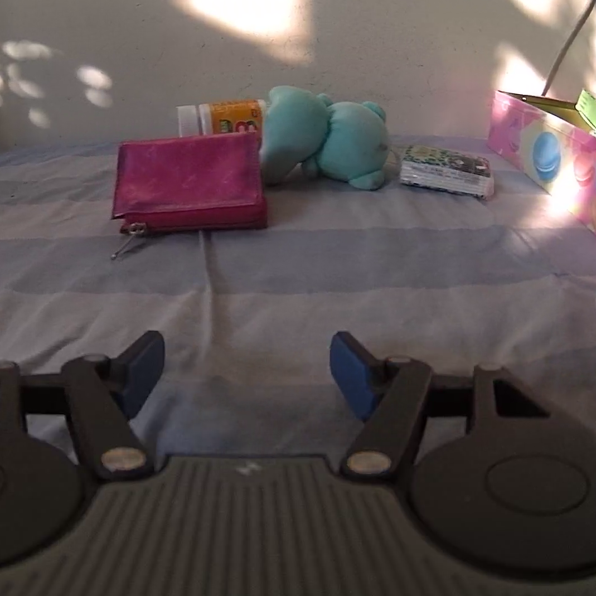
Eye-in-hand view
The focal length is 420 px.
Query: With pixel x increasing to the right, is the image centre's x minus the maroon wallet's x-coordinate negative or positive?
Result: positive
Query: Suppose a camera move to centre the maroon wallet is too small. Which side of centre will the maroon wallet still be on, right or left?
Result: left
